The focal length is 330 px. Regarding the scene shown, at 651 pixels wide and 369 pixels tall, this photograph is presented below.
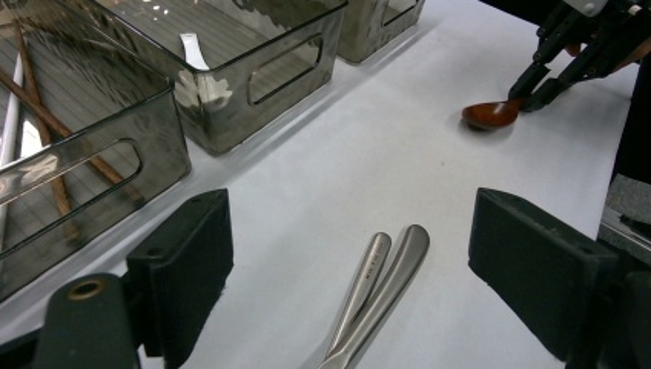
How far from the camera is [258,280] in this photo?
203 millimetres

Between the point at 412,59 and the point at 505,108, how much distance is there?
0.12 m

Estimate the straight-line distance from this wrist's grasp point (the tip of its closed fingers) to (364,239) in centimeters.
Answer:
12.2

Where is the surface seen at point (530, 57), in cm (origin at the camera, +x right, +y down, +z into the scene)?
(25.9, -16.1, 41.8)

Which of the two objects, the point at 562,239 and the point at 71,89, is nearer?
the point at 562,239

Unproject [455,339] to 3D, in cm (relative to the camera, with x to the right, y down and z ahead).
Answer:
(7.8, 9.2, 19.9)

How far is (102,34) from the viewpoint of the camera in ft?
0.68

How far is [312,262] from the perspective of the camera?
0.21 metres

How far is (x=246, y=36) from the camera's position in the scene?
1.158ft

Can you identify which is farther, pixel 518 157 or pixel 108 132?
pixel 518 157

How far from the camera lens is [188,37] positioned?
316mm

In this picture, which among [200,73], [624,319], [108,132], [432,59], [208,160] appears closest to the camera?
[624,319]

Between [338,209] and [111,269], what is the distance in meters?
0.15

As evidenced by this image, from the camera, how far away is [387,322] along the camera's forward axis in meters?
0.20

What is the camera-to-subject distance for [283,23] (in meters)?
0.33

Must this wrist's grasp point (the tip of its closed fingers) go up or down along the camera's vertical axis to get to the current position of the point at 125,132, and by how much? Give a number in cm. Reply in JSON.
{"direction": "up", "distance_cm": 3.5}

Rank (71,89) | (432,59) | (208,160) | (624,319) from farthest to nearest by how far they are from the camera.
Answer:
1. (432,59)
2. (71,89)
3. (208,160)
4. (624,319)

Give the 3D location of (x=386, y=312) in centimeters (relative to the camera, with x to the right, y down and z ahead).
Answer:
(3.7, 7.8, 20.2)

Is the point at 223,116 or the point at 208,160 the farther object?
the point at 208,160

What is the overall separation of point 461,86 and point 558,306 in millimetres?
332

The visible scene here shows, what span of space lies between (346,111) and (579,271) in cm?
25.8

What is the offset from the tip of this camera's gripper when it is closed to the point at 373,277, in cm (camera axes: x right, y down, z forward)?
(2.1, 5.2, 10.0)

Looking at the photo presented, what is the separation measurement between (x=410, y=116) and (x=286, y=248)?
0.18 metres

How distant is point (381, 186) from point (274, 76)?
0.15 meters

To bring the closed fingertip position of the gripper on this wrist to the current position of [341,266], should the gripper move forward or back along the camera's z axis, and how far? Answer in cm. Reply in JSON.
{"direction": "forward", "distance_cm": 10.3}

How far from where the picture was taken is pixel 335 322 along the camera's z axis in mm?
195

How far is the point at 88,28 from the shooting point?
22.0 cm
